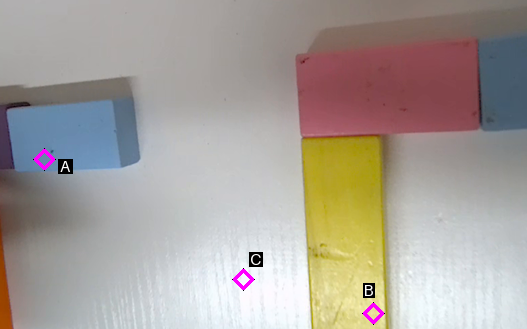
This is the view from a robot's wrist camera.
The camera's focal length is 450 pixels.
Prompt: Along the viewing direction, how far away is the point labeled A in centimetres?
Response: 20.2 cm

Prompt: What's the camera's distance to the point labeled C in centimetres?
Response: 20.0 cm

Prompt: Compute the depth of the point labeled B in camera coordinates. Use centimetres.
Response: 17.4 cm

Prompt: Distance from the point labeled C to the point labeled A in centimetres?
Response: 10.3 cm

